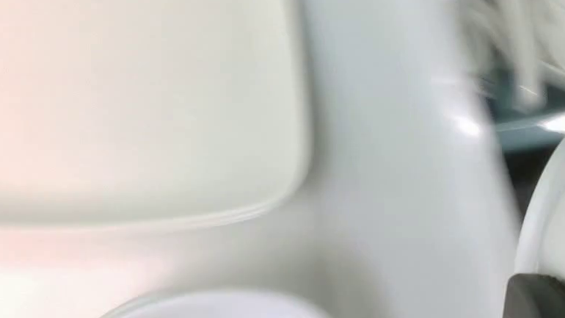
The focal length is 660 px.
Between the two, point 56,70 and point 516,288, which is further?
point 56,70

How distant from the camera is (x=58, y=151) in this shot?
33.5cm

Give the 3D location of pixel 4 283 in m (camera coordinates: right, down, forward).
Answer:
(-0.140, 0.063, 0.341)

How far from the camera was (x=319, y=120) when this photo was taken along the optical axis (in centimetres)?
37.4

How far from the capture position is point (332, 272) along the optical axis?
1.268ft

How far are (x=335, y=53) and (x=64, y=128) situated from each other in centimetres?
14.3

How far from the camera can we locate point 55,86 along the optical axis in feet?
1.118

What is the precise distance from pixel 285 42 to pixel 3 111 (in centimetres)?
14.6

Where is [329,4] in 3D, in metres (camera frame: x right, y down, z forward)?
(0.024, -0.079, 0.337)

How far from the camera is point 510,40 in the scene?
1.410 ft

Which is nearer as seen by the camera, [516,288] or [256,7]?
[516,288]

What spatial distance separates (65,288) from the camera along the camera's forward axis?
34.8 cm

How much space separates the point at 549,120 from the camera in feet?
1.402

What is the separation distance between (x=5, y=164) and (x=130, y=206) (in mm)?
62

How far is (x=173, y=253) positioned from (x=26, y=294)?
0.076m

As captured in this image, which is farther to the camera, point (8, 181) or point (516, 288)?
point (8, 181)

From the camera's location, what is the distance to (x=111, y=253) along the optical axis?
35.6cm

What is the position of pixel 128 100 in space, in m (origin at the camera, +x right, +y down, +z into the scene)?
(-0.080, -0.031, 0.348)

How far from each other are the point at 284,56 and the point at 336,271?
0.419ft

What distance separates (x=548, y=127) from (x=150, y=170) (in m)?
0.257

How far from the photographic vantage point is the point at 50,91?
340mm
